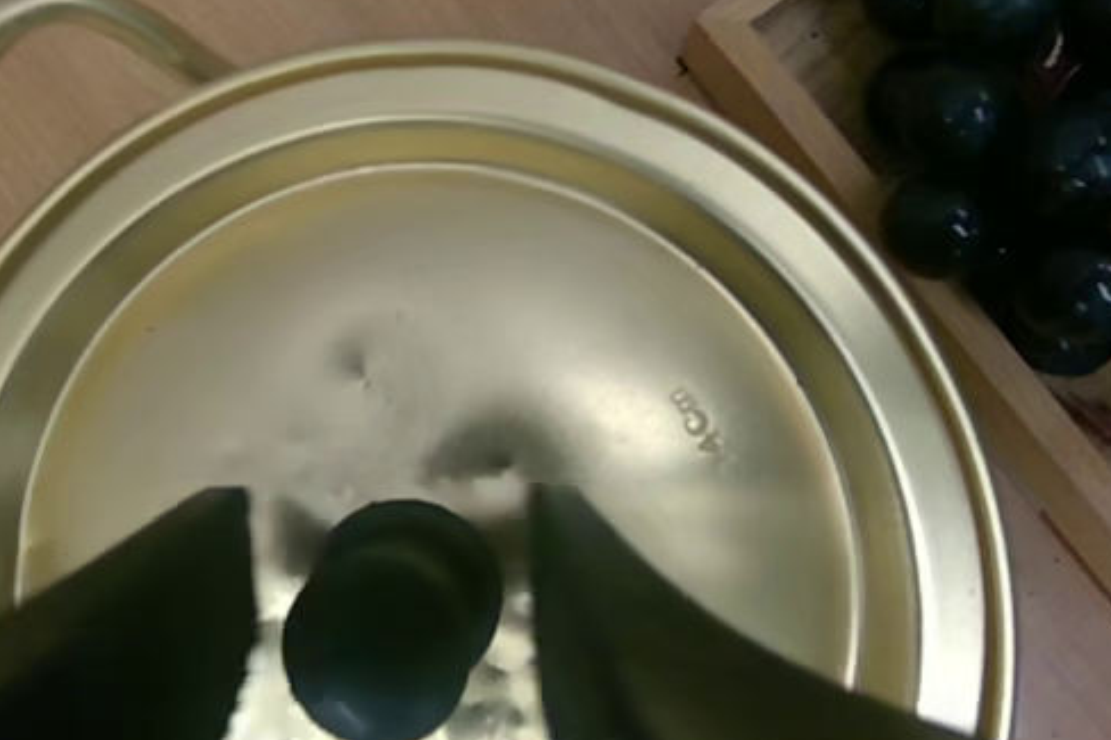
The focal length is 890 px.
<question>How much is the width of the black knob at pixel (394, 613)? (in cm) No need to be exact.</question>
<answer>Width-wise, the black knob at pixel (394, 613) comes in at 2 centimetres.</answer>
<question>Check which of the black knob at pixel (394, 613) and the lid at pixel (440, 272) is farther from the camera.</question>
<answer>As for the black knob at pixel (394, 613) and the lid at pixel (440, 272), the farther away is the lid.</answer>
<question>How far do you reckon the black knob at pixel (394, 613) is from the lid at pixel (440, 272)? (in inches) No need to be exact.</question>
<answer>The actual distance between the black knob at pixel (394, 613) and the lid at pixel (440, 272) is close to 2 inches.</answer>
